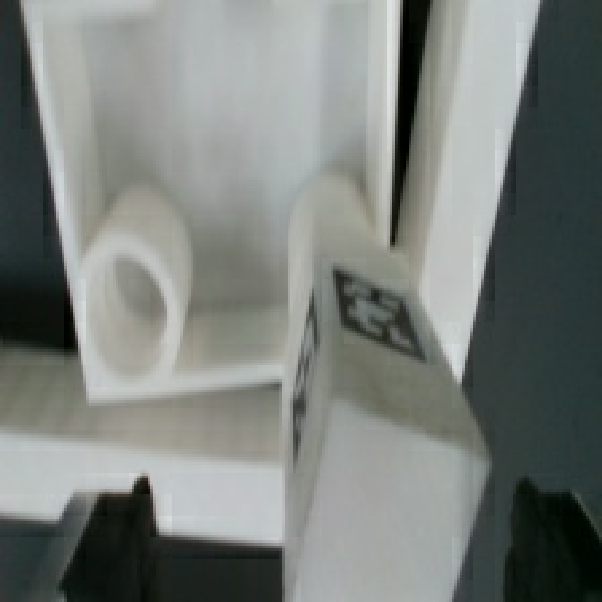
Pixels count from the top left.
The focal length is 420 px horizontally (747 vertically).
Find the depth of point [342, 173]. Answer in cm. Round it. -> Close to 16 cm.
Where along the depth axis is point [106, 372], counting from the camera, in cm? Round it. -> 15 cm, roughly.
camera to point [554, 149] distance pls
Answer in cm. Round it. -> It's 16 cm away.
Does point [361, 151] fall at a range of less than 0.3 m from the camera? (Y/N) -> Y
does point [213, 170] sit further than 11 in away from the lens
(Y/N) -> N
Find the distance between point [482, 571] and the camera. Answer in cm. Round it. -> Roughly 23 cm from the viewpoint.
